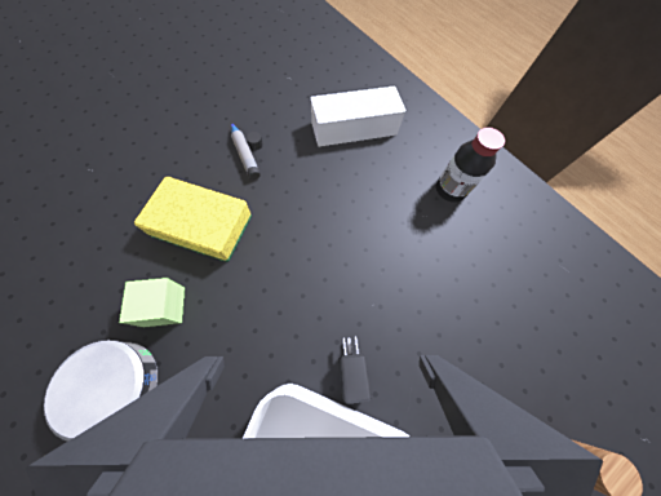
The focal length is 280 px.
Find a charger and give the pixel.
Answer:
(354, 375)

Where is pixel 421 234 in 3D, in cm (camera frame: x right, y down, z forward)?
(12.2, -1.8, 37.1)

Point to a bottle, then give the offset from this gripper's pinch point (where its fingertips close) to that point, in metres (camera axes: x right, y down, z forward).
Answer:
(469, 165), offset (0.169, -0.148, 0.207)

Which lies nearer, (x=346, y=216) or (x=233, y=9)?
(x=346, y=216)

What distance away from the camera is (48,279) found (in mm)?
324

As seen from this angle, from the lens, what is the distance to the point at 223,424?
0.914 feet

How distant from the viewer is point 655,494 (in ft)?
0.90

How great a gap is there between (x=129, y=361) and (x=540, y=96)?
67.95 inches

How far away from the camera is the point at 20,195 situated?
36.4cm

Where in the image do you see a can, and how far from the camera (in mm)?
(97,385), 256 mm

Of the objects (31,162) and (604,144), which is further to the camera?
(604,144)

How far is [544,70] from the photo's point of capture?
120.1cm

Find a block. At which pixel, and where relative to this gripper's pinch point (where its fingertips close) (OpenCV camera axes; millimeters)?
(356, 115), offset (41, -235, 263)

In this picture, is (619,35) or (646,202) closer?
(619,35)

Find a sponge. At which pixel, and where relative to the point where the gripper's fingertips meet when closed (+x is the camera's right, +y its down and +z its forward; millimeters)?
[195,218], offset (-154, -84, 201)

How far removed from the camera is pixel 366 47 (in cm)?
51.3

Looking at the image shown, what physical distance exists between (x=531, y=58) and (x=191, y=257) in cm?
258.0

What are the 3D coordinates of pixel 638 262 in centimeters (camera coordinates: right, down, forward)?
(41.3, 2.0, 37.1)

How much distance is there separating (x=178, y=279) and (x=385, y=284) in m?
0.25

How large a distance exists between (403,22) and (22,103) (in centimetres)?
233.9

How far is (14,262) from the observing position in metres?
0.33

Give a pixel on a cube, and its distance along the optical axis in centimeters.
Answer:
[152,302], 28.0 centimeters

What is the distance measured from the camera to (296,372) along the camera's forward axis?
0.30 metres
